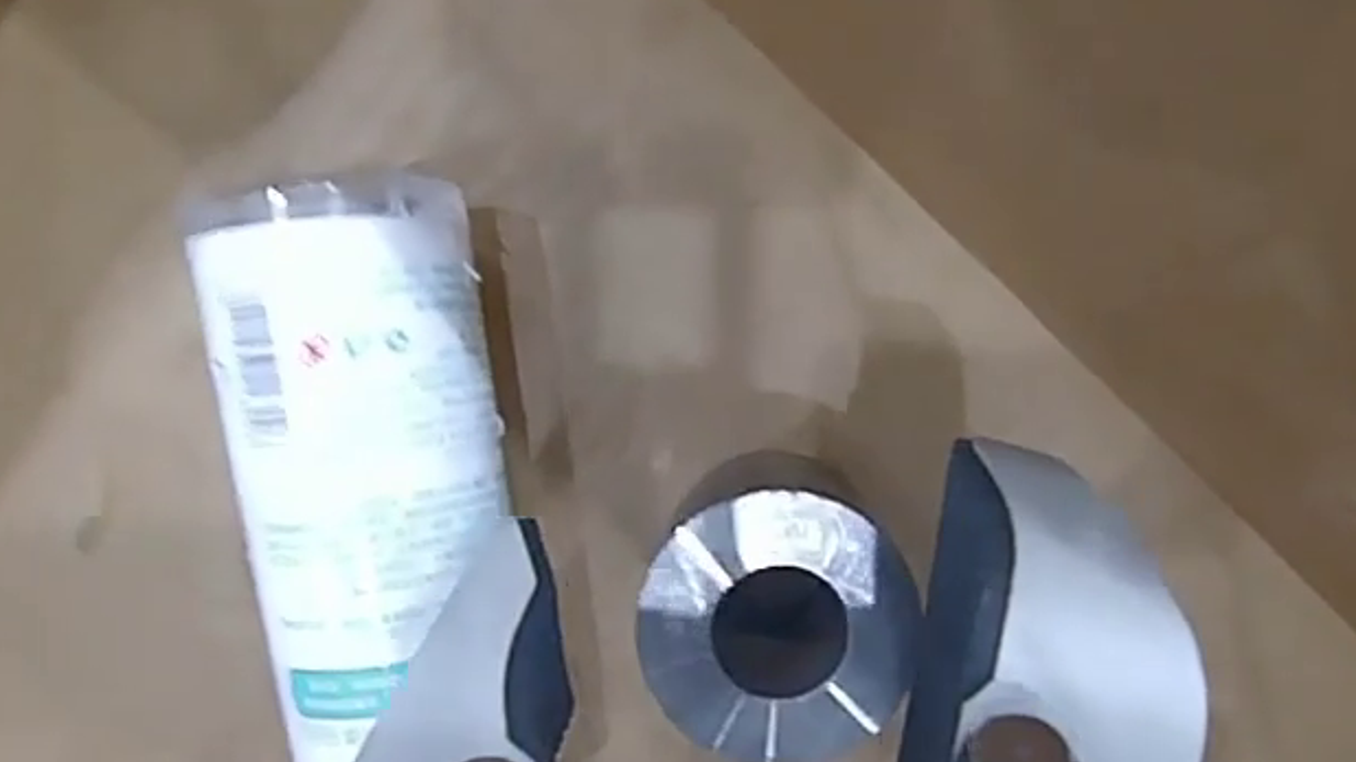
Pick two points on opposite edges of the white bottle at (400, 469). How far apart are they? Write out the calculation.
Actual span ≈ 3.8 cm
Endpoints: (239, 502), (501, 449)
Span in the image = sqrt((501 - 239)^2 + (502 - 449)^2) = 267 px
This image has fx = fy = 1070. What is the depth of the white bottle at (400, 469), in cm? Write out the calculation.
Distance = focal length * actual span / span in the image = 1070 * 3.8 / 267 = 15.2 cm
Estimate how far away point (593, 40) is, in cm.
18.2
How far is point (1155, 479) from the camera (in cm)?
19.9
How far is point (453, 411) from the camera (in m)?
0.160
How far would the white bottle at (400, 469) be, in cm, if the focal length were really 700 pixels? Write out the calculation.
Distance = focal length * actual span / span in the image = 700 * 3.8 / 267 = 10.0 cm
